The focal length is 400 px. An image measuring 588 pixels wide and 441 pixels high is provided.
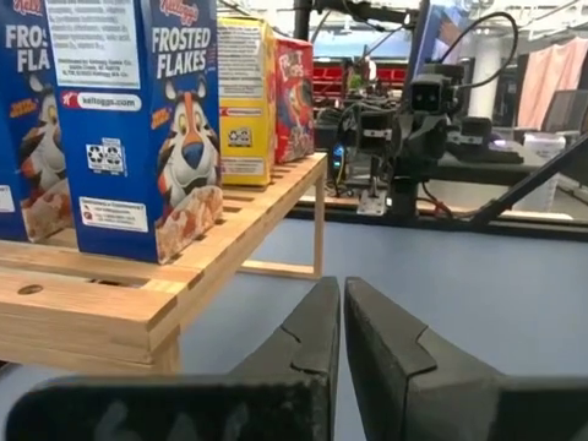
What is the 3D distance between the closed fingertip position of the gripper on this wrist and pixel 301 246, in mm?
537

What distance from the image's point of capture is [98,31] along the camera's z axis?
148 mm

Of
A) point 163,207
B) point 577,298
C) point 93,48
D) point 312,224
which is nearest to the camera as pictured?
point 93,48

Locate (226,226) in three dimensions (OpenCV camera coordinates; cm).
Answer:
(-3.8, 0.3, 22.5)

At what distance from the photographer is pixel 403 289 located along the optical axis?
1.680 ft

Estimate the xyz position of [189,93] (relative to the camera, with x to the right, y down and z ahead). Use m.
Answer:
(-0.047, -0.058, 0.182)

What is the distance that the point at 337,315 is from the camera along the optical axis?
80mm

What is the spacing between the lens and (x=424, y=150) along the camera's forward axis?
1.774 ft

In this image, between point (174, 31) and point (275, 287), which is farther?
point (275, 287)

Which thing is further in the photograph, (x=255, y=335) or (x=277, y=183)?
(x=255, y=335)

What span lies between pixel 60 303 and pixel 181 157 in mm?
77

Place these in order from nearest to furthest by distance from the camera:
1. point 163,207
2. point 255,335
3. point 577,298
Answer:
point 163,207
point 255,335
point 577,298

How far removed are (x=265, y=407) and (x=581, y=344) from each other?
48.4cm

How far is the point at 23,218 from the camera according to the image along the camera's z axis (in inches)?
7.51

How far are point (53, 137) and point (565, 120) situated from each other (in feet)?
14.92

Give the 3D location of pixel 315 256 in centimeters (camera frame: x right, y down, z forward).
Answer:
(2.9, 4.8, 53.1)

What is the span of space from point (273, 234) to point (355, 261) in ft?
0.55

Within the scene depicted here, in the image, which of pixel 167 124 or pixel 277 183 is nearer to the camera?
pixel 167 124

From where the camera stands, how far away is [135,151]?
16.0cm

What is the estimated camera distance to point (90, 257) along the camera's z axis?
0.18m

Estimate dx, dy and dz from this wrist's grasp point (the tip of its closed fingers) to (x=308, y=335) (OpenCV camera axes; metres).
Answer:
(-0.011, 0.000, -0.038)

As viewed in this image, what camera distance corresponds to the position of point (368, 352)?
7.7 centimetres

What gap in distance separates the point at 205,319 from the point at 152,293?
1.003 feet

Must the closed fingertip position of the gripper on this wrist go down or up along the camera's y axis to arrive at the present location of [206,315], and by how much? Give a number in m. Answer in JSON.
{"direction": "down", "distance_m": 0.086}

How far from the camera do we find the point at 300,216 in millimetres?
790

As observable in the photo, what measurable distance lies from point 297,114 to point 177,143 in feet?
0.86

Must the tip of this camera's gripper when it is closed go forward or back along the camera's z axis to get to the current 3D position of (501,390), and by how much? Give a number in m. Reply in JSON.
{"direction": "back", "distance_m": 0.075}
